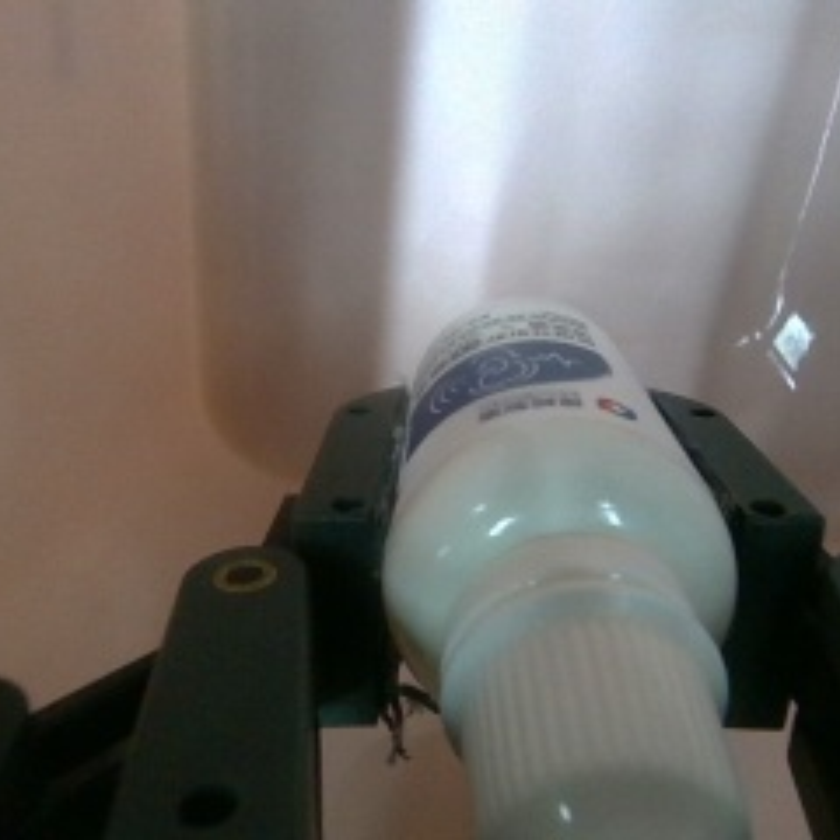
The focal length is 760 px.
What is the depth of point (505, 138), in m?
0.126
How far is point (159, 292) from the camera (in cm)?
13.5
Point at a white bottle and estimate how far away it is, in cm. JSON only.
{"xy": [558, 579], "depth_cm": 6.2}
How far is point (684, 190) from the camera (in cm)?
12.8
